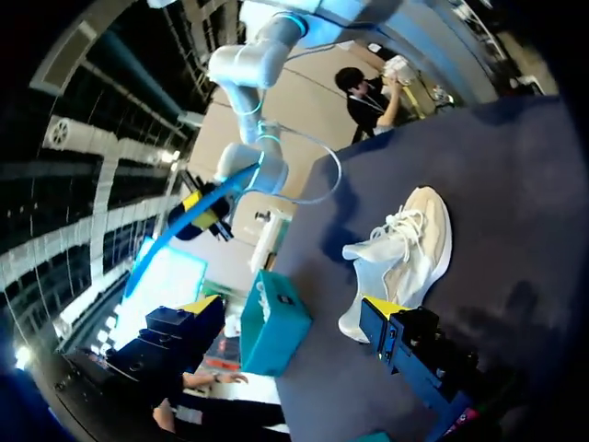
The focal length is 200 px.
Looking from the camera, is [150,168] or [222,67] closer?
[222,67]

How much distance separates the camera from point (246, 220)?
8.174 feet

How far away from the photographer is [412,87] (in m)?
1.446

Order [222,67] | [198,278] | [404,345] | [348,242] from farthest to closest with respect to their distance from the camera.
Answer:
[198,278], [348,242], [222,67], [404,345]

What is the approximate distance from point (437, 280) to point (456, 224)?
0.100 metres

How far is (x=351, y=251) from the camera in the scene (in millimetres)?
244

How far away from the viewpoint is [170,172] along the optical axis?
590.0cm

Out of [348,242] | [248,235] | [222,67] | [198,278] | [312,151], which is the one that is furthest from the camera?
[248,235]

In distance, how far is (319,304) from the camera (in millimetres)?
558

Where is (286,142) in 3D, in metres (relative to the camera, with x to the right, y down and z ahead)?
(-0.071, -0.990, 2.170)

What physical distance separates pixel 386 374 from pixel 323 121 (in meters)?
2.482

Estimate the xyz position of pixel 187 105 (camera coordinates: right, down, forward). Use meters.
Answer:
(-3.626, -4.133, 5.039)

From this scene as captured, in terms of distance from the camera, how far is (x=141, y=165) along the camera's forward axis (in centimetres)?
446.2

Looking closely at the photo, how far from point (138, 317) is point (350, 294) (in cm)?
164.5

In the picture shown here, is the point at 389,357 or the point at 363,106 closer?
the point at 389,357

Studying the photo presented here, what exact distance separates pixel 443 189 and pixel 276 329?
0.558 metres

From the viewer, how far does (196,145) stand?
1.971 m

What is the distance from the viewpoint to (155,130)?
448.0 centimetres

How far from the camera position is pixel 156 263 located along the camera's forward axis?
1.366 m

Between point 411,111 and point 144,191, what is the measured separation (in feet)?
23.733

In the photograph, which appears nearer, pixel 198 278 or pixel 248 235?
pixel 198 278

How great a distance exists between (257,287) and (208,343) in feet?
2.568

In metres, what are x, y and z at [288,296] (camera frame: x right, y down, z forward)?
(-0.015, 0.256, 0.676)
